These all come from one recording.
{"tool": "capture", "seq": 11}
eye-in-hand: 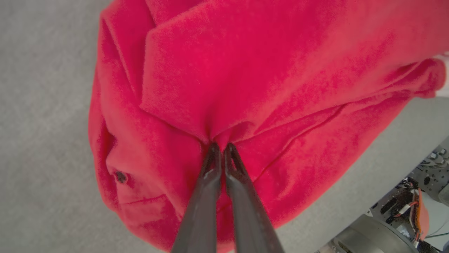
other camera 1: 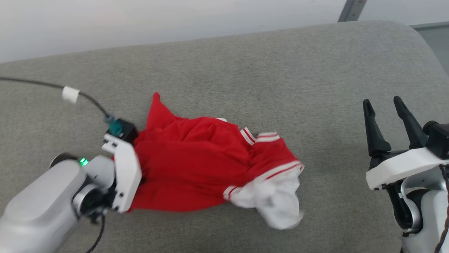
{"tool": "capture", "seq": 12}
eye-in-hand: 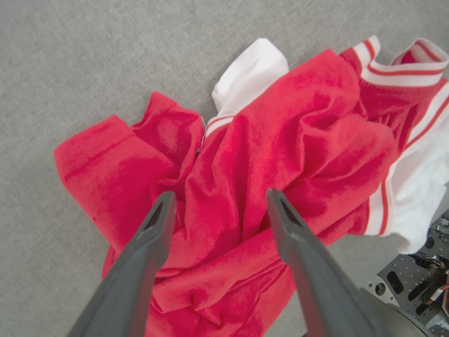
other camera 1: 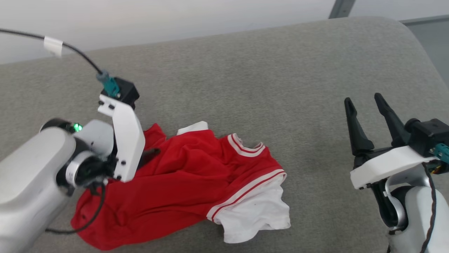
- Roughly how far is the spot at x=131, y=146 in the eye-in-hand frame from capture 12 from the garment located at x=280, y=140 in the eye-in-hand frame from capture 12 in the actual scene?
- 0.099 meters
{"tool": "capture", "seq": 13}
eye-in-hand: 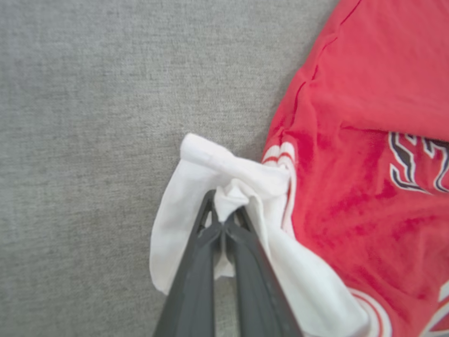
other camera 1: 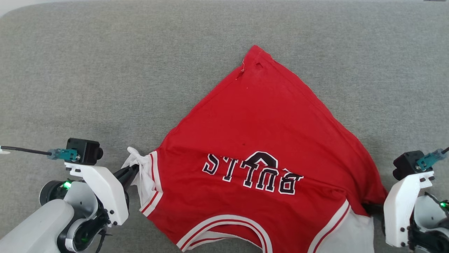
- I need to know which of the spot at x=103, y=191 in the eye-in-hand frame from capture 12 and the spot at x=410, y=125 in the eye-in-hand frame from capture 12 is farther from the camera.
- the spot at x=410, y=125 in the eye-in-hand frame from capture 12
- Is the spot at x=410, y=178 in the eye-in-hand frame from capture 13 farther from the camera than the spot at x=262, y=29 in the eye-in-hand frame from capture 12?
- no
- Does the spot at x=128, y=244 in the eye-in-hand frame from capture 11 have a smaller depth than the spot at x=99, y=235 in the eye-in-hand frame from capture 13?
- no
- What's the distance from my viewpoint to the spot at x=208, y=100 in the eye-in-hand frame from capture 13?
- 0.121 meters
